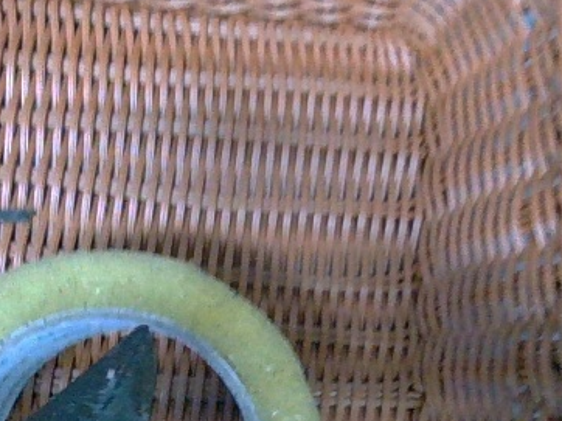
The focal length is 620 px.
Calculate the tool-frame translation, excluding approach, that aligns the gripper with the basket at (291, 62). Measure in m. Left by 0.017 m; up by 0.000 m
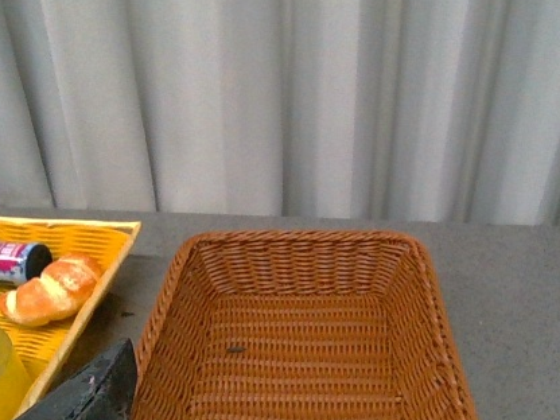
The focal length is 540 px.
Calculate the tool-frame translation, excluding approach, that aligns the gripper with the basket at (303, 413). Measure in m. Left by 0.008 m; down by 0.263 m
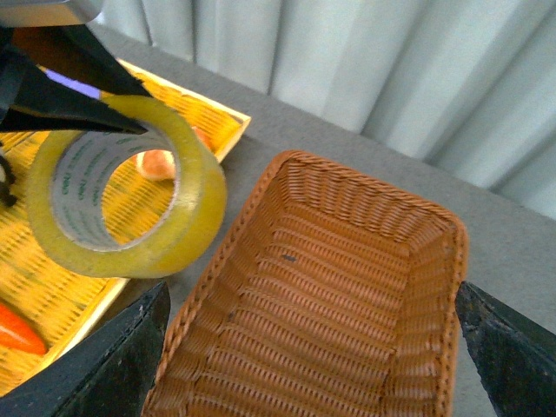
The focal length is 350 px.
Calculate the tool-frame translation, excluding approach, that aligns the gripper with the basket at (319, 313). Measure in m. Right by 0.035 m; down by 0.210 m
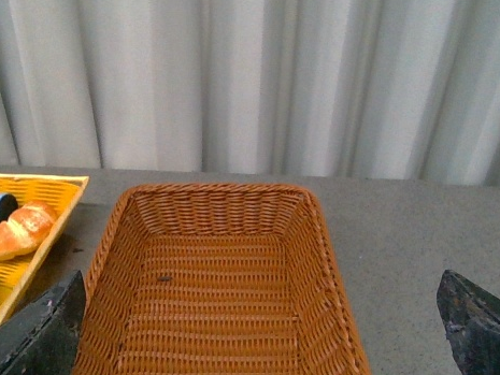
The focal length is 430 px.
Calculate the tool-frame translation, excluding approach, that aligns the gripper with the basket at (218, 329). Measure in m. Left by 0.008 m; down by 0.263 m
